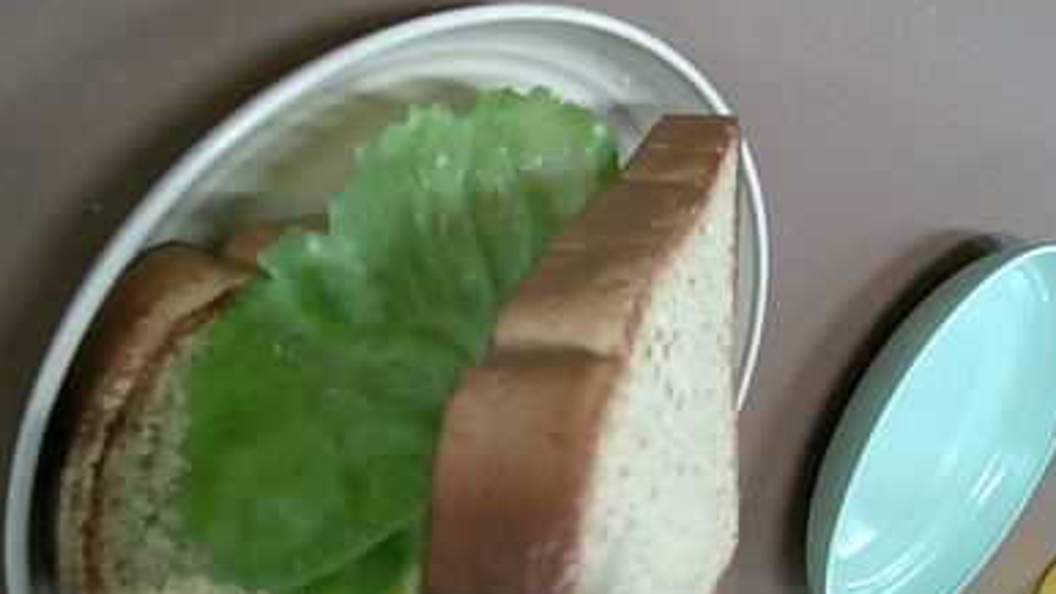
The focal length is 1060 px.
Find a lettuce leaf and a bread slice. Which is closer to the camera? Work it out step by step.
Lettuce leaf: at (324, 376), depth ≈ 19.4 cm
Bread slice: at (586, 496), depth ≈ 11.7 cm
Compare the depths: 11.7 < 19.4
Closer to the camera: bread slice
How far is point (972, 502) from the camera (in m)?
0.535
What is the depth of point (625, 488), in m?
0.134
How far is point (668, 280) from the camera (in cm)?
15.3
